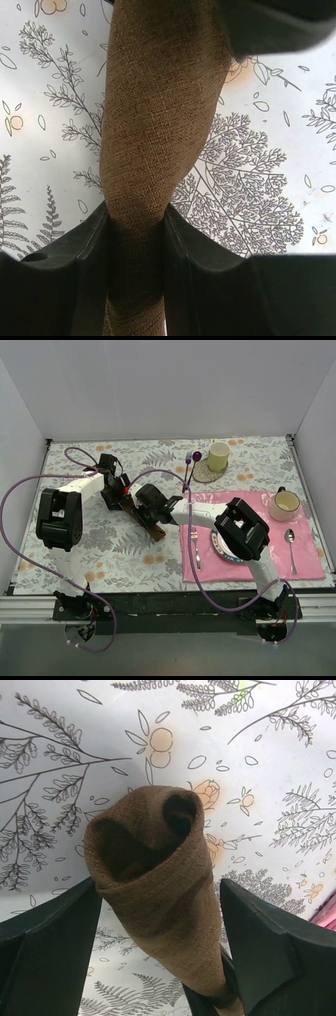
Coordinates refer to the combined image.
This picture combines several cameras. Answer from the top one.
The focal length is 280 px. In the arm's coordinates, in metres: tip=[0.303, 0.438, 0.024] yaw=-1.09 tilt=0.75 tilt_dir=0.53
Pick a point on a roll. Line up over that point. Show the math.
Roll: at (153, 105)
Spot straight below the gripper: (136, 206)
Error right in the picture ≈ 0.009 m
Error up in the picture ≈ 0.049 m
Picture right, in the arm's axes = (cos(yaw), sin(yaw)) = (cos(-1.09), sin(-1.09)) = (0.462, -0.887)
Picture up, in the arm's axes = (-sin(yaw), cos(yaw)) = (0.887, 0.462)
Move = error right × picture right + error up × picture up = 0.009 × (0.462, -0.887) + 0.049 × (0.887, 0.462) = (0.048, 0.015) m
Target = tip + move = (0.303, 0.438) + (0.048, 0.015) = (0.351, 0.453) m
Length of the move = √(0.048² + 0.015²) = 0.050 m
Lined up already (within 0.02 m)? 0.050 ≥ 0.02, so no
